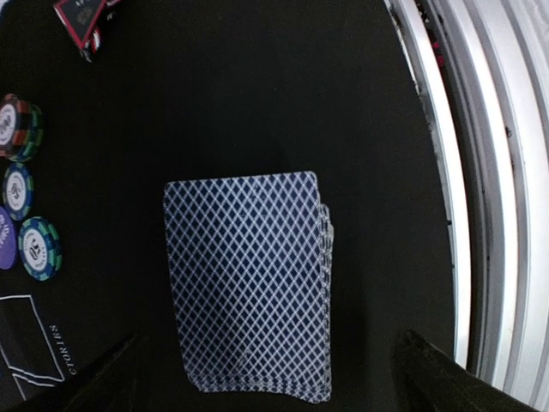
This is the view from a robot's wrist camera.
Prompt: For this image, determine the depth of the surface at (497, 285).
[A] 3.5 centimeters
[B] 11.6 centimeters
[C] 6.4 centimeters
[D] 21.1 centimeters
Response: [B] 11.6 centimeters

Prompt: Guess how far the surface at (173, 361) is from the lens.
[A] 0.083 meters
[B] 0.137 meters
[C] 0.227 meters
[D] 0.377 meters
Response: [B] 0.137 meters

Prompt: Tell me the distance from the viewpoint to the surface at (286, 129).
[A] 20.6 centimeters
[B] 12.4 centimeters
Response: [B] 12.4 centimeters

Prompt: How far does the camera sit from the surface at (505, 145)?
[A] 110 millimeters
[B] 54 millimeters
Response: [A] 110 millimeters

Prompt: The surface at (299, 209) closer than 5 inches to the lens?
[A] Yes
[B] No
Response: [A] Yes

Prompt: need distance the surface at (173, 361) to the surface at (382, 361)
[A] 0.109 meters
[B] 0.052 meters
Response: [A] 0.109 meters

